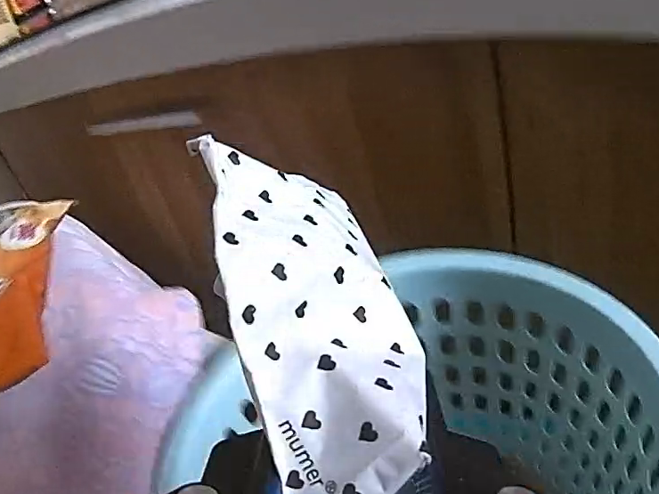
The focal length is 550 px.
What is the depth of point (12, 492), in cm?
21.2
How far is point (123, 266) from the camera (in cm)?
37.3
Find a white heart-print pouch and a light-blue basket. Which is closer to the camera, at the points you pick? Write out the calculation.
White heart-print pouch: at (315, 345), depth ≈ 9.6 cm
Light-blue basket: at (653, 399), depth ≈ 24.0 cm
Comparison: 9.6 < 24.0
Closer: white heart-print pouch
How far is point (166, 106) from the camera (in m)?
0.423
